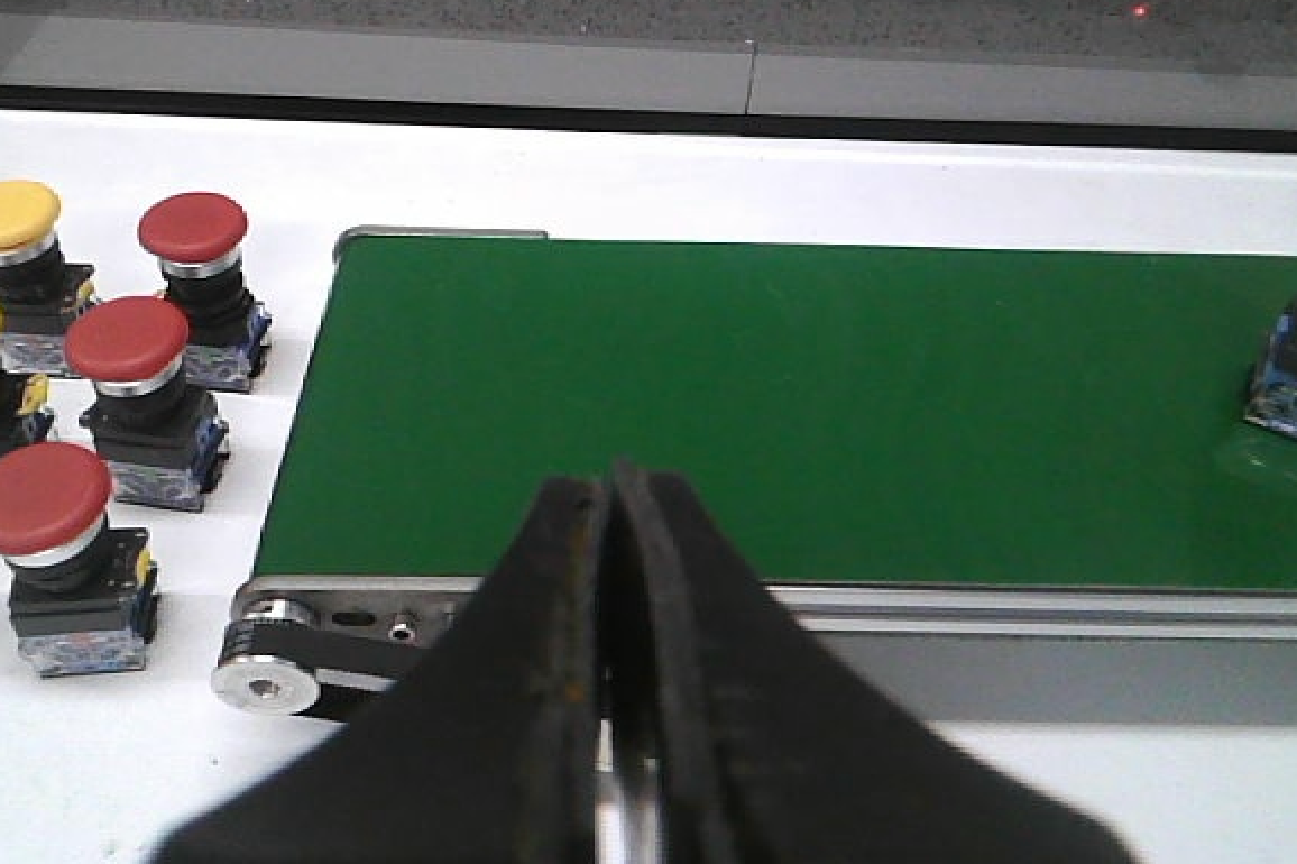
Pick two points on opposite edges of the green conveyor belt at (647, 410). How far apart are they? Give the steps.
Actual size ≈ 30.1 cm
Edge pixels: (302, 404), (1240, 421)
Size in pixels = √((1240 − 302)² + (421 − 404)²) = 938 px
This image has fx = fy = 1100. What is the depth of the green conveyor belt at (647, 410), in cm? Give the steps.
Depth = focal length × actual size / size in pixels = 1100 × 30.1 / 938 = 35.3 cm
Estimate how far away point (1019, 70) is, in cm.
57.4
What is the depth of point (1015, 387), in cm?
36.7
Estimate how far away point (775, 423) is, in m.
0.35
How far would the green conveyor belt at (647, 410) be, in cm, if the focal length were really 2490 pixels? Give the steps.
Depth = focal length × actual size / size in pixels = 2490 × 30.1 / 938 = 79.9 cm
